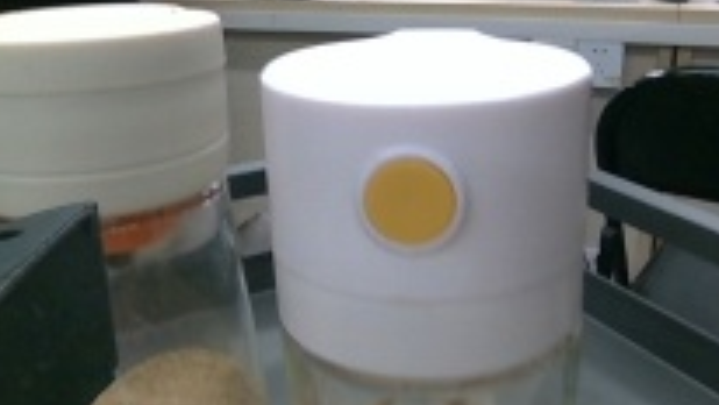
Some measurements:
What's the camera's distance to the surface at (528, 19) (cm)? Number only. 141.4
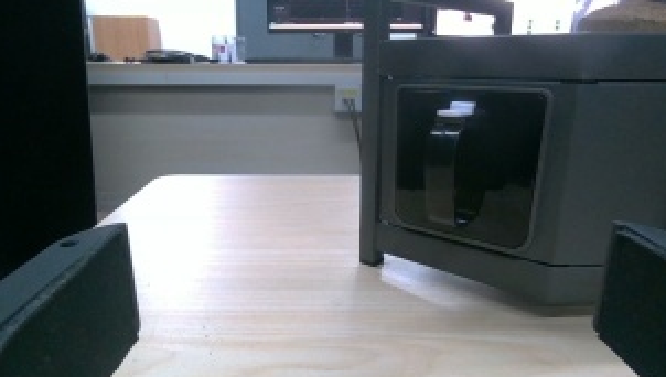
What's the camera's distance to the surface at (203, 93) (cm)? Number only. 155.3
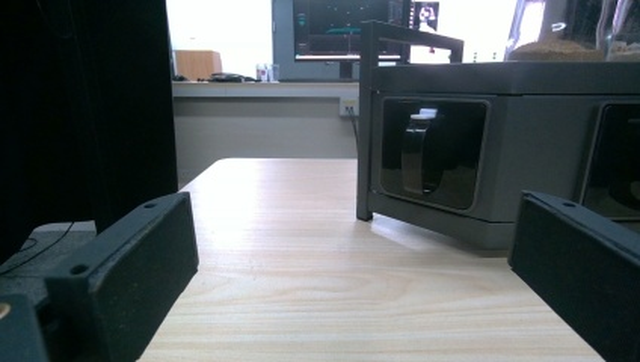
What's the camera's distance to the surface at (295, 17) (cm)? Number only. 176.1
